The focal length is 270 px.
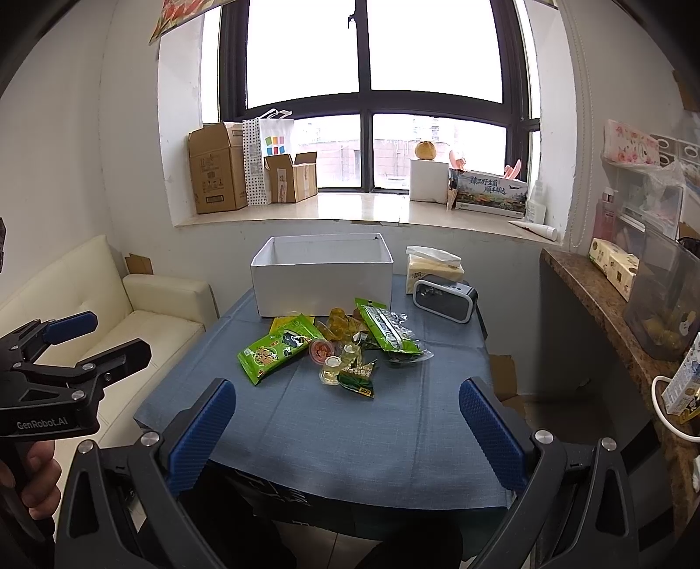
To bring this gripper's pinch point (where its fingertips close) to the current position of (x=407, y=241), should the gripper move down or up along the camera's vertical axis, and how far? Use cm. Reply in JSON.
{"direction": "up", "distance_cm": 21.7}

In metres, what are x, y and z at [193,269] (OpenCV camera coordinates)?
(-0.655, -0.141, 1.026)

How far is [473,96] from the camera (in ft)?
2.853

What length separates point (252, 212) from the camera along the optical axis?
3.112ft

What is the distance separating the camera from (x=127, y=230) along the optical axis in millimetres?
1016

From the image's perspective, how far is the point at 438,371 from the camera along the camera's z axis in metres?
0.427

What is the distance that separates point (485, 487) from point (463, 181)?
98.7 cm

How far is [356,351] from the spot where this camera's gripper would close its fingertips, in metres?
0.315

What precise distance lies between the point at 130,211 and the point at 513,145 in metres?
1.851

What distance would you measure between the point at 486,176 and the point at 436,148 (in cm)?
30.4

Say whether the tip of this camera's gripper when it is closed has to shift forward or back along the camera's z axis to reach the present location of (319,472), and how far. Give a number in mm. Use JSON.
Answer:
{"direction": "forward", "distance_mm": 159}

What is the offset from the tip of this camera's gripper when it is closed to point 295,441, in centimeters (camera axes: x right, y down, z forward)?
(-6.9, 15.2, 19.8)

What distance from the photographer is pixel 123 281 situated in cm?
108.7

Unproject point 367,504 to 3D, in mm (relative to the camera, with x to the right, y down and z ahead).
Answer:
(26, 236, 249)

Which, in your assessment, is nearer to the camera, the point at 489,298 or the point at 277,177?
the point at 489,298

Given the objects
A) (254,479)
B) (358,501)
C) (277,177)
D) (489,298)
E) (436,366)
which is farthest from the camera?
(277,177)

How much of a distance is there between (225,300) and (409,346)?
87.8 cm

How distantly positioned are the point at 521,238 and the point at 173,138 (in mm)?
1349

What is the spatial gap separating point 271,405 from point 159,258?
1088 millimetres

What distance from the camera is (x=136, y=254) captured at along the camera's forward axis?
3.538 ft

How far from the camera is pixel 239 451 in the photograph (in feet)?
1.010

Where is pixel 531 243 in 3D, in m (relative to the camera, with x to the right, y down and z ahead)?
(0.567, -0.181, 0.663)

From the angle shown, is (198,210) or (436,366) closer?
(436,366)

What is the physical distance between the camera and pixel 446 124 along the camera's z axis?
99.7 centimetres

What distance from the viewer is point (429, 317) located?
56.2cm

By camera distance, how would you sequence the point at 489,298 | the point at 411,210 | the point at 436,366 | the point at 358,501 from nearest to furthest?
the point at 358,501, the point at 436,366, the point at 489,298, the point at 411,210

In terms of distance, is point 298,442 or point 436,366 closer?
point 298,442
